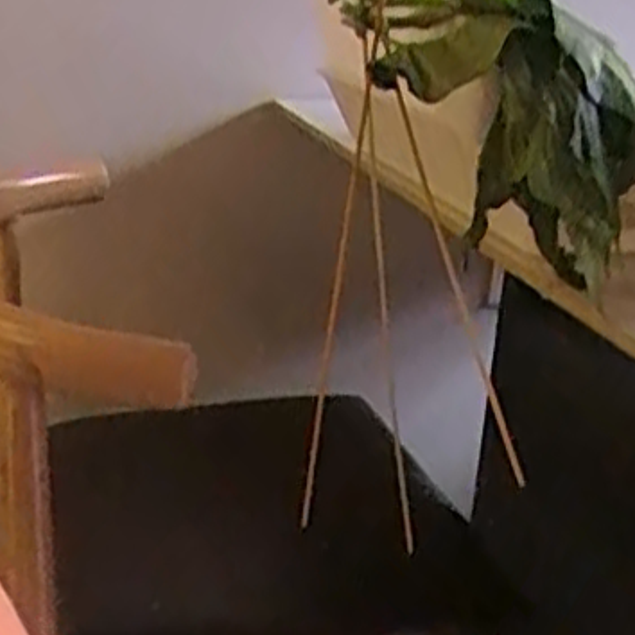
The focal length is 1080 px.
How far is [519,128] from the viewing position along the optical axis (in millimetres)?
589

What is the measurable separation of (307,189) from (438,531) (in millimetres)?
344

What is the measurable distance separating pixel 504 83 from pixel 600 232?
0.096 metres

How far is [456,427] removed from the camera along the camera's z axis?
0.933 metres

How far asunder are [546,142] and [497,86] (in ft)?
0.149

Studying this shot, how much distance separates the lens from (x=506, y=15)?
1.863 ft

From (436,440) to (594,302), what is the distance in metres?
0.393

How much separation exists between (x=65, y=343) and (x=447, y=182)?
10.14 inches

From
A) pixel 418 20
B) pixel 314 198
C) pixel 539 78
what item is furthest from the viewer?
pixel 314 198

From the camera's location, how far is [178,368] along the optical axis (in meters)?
0.656

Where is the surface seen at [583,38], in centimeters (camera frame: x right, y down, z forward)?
(14.9, -15.6, 61.0)

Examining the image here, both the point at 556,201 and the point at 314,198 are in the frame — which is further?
the point at 314,198

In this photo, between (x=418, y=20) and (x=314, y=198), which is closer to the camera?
(x=418, y=20)

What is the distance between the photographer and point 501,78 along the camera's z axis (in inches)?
23.34

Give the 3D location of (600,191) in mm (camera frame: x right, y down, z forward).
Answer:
(150, -67, 574)

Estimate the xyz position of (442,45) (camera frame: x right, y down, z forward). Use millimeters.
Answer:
(69, -150, 608)

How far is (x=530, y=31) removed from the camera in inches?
22.81

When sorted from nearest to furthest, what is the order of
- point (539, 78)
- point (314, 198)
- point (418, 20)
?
point (539, 78)
point (418, 20)
point (314, 198)

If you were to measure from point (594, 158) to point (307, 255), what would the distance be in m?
0.482

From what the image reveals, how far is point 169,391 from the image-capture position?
661 mm

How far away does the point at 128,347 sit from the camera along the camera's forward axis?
2.193ft

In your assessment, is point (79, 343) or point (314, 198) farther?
point (314, 198)

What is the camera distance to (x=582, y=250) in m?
0.583
